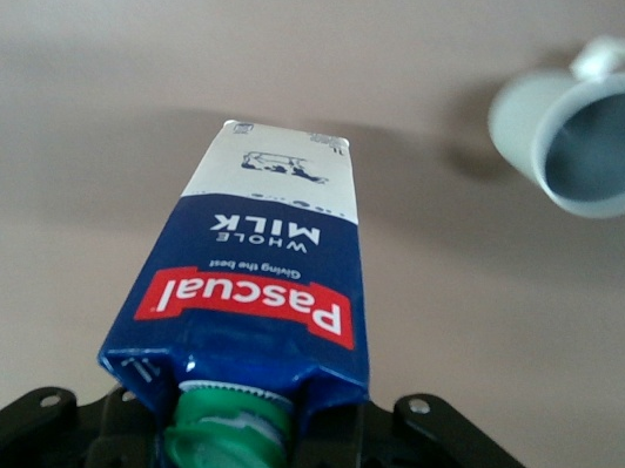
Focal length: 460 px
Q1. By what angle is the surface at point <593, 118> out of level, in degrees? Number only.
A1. 72

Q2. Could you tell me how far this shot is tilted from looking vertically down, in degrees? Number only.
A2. 25

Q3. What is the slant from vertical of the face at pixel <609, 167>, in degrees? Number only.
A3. 2

